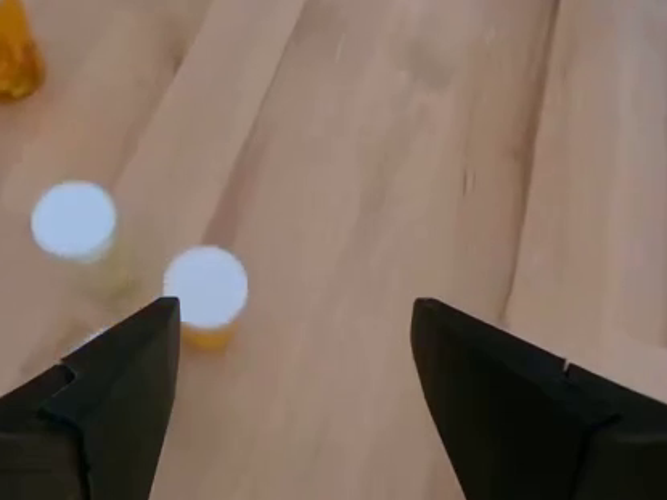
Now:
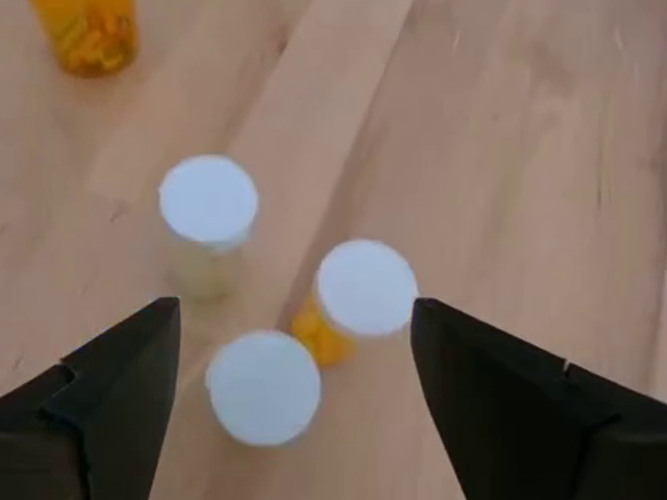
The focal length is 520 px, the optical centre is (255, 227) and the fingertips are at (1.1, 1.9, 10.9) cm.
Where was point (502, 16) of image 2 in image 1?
[385, 16]
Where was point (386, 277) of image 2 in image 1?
[221, 279]
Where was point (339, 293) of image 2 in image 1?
[188, 294]
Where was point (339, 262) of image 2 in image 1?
[186, 267]
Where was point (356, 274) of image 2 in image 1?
[198, 278]
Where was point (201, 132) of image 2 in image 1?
[104, 149]
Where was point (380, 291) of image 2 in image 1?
[217, 291]
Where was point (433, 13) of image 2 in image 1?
[321, 15]
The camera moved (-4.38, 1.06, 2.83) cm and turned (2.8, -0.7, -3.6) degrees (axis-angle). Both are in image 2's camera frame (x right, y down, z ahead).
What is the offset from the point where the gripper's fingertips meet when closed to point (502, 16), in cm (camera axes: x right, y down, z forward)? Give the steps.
Same point in image 1: (385, 16)
Lens distortion: small
Corrected for the turn = (385, 16) rotated by (-2.8, 0.7, 3.6) degrees = (401, 53)
Parallax in x = 401 - 502 = -101 px
Pixels from centre = 401 - 255 = 146 px
Depth = (focal length · move right - pixels from centre · move ahead) / parallax = (520 · (-4.38) - 146 · 2.83) / (-101) = (-2277.6 - 413.18) / (-101) = -2690.78 / (-101) = 26.6 cm
Right of the camera ≈ 12.8 cm
Down from the camera ≈ -10.9 cm
From the fingertips = (right, down, depth) - fingertips = (12.8, -10.9, 26.6) - (1.1, 1.9, 10.9) = (11.7, -12.8, 15.7) cm
Between the fingers? no
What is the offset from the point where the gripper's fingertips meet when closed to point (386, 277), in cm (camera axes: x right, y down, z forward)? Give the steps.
Same point in image 1: (221, 279)
Lens distortion: small
Corrected for the turn = (221, 279) rotated by (-2.8, 0.7, 3.6) degrees = (223, 303)
Parallax in x = 223 - 386 = -163 px
Pixels from centre = 223 - 255 = -32 px
Depth = (focal length · move right - pixels from centre · move ahead) / parallax = (520 · (-4.38) - (-32) · 2.83) / (-163) = (-2277.6 - (-90.56)) / (-163) = -2187.04 / (-163) = 13.4 cm
Right of the camera = (x - centre x) · depth / focal length = (386 - 255) · 13.4 / 520 = 3.4 cm
Down from the camera = (y - centre y) · depth / focal length = (277 - 227) · 13.4 / 520 = 1.3 cm
From the fingertips = (right, down, depth) - fingertips = (3.4, 1.3, 13.4) - (1.1, 1.9, 10.9) = (2.3, -0.6, 2.5) cm
Between the fingers? no
